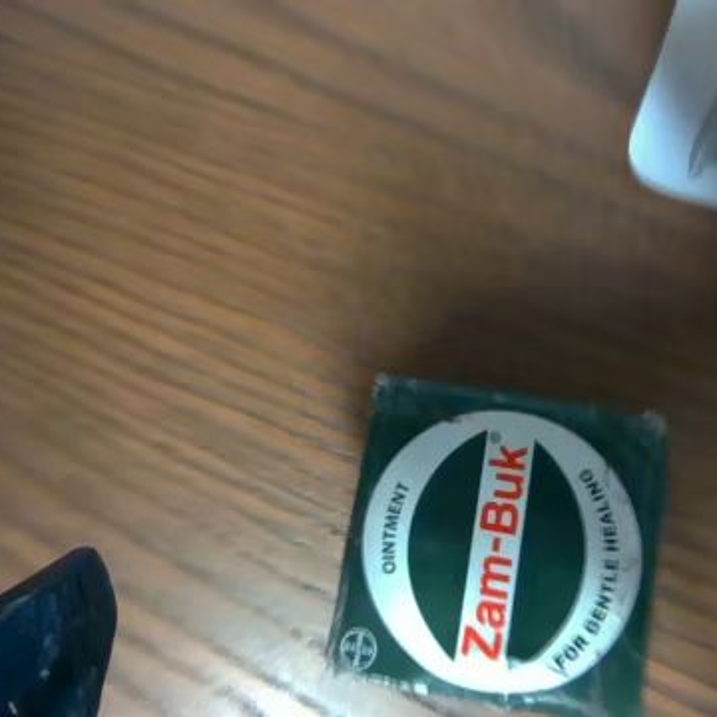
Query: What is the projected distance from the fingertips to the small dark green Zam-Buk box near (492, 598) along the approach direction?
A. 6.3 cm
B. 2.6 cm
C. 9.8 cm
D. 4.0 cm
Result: B. 2.6 cm
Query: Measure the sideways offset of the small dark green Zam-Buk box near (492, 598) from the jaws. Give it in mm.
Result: Right: 17 mm
